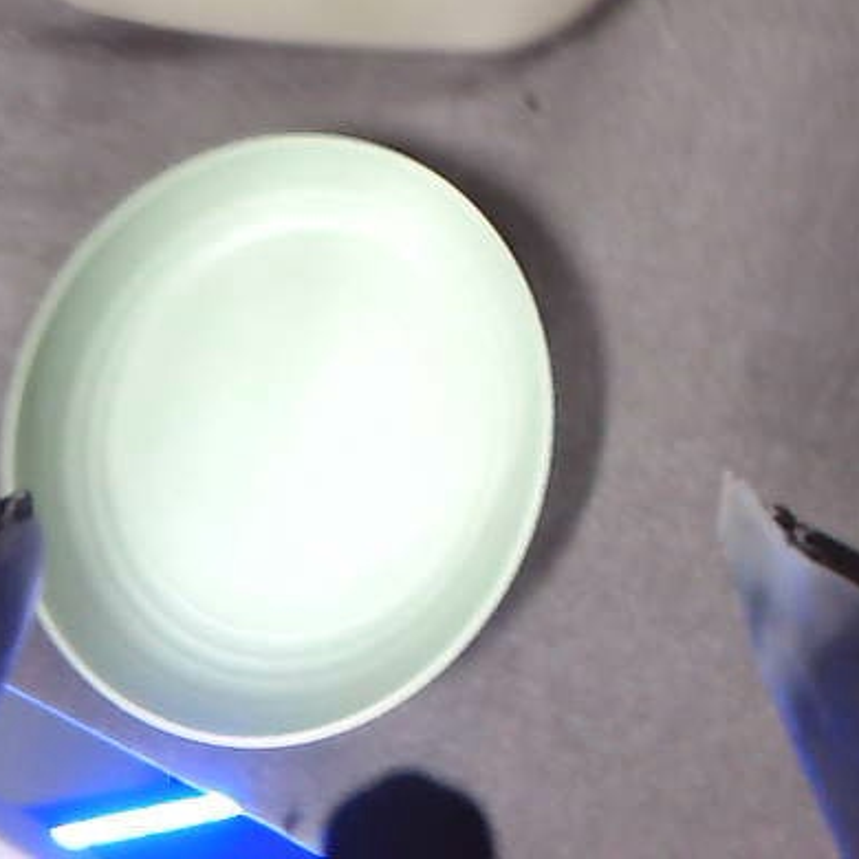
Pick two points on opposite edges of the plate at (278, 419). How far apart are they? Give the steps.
True span ≈ 20.3 cm
Edge pixels: (202, 154), (361, 723)
Apparent span = √((361 - 202)² + (723 - 154)²) = 591 px
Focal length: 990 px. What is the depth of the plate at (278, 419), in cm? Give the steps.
Distance = focal length × true span / apparent span = 990 × 20.3 / 591 = 34.0 cm
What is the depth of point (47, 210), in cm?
41.1
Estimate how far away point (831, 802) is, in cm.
10.4
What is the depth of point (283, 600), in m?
0.332
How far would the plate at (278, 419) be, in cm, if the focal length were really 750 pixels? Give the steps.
Distance = focal length × true span / apparent span = 750 × 20.3 / 591 = 25.8 cm
